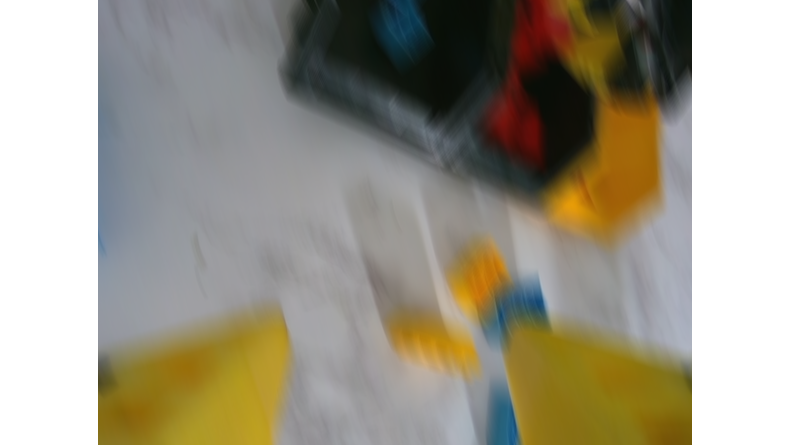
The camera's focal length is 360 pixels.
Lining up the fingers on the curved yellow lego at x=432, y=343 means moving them 2.3 cm to the right and 12.1 cm down.
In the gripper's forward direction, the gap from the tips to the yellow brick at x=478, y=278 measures 16.2 cm.
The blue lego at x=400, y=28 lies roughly 24.5 cm from the fingertips.
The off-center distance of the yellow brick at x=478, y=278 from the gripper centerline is 6.4 cm to the right.
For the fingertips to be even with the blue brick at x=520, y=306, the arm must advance 17.1 cm.
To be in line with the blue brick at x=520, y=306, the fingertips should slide 10.6 cm to the right.
